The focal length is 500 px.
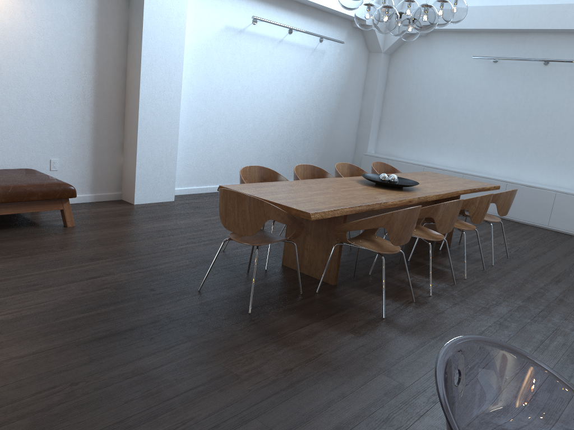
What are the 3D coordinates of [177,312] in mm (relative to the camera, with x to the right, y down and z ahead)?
(-745, 665, 3397)

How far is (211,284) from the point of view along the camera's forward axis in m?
3.94

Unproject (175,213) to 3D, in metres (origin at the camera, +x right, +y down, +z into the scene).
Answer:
(-1.34, -0.02, 5.98)

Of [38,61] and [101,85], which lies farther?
[101,85]

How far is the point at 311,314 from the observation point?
11.8ft

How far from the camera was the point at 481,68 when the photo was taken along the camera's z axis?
28.2ft

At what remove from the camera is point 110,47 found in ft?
19.0

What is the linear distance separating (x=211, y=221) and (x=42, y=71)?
2.41 meters

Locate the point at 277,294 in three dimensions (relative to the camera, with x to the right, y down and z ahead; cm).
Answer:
(-8, 63, 390)

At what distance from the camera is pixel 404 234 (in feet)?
12.3

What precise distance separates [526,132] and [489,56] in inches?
57.8

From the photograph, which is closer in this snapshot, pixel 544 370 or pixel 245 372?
pixel 544 370

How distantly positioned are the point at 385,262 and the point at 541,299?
1442 mm

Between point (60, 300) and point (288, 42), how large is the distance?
5885 mm

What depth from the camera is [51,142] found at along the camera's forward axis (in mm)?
5535

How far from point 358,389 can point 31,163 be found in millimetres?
4440

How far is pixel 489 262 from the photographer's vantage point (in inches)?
217

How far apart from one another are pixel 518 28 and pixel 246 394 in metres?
7.63

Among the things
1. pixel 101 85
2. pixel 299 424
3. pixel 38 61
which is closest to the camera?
pixel 299 424

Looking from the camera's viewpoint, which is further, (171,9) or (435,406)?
(171,9)

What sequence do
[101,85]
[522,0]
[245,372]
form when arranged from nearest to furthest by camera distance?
[245,372] < [101,85] < [522,0]

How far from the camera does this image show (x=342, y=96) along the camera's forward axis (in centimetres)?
936

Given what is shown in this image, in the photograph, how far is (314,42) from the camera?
8410 mm
